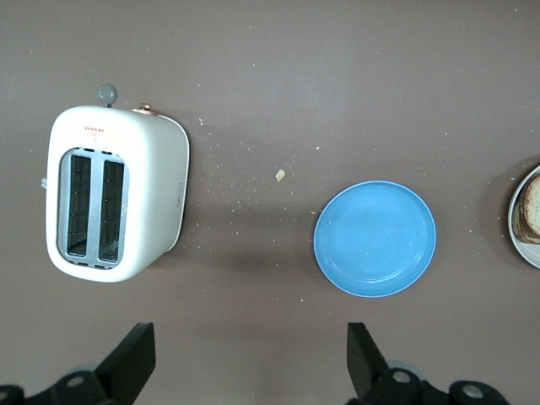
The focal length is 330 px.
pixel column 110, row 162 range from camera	41 centimetres
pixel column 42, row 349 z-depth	63 centimetres
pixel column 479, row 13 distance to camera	48 centimetres
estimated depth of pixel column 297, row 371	61 centimetres
